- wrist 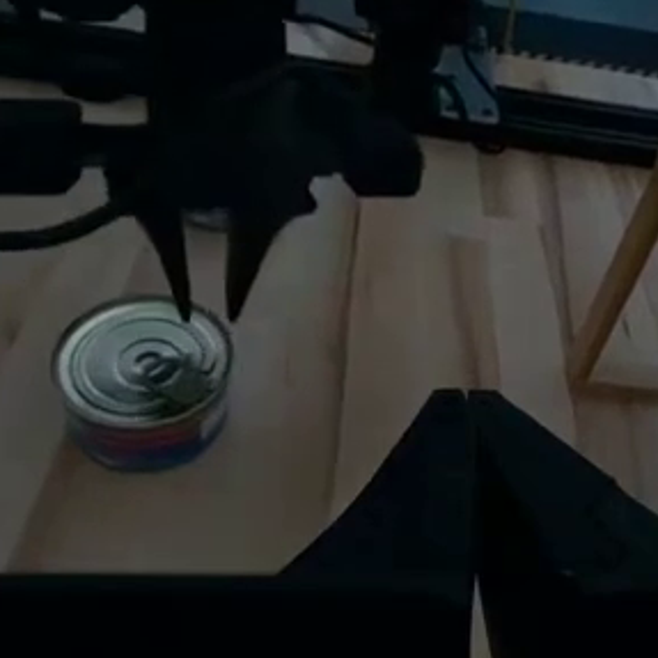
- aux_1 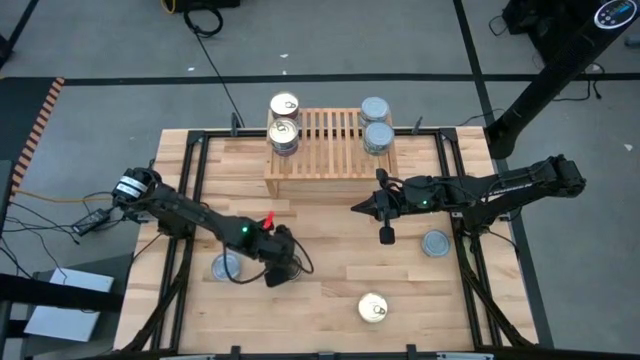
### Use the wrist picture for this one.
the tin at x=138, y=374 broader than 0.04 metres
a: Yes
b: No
a: Yes

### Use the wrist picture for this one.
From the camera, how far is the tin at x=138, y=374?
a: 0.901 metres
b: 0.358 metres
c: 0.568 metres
b: 0.358 metres

